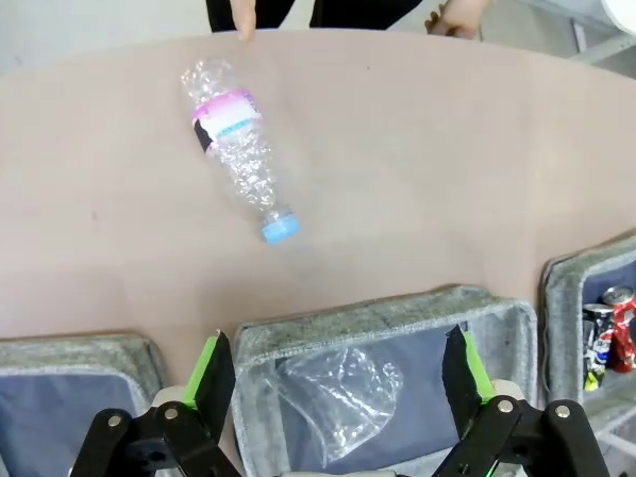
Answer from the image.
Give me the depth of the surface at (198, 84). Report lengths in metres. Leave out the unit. 0.342
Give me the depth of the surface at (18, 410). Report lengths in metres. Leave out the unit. 0.290
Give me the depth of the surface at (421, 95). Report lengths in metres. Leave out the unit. 0.418
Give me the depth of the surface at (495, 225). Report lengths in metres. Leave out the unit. 0.454
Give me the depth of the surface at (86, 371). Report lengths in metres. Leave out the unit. 0.255
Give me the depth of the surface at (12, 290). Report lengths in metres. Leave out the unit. 0.295
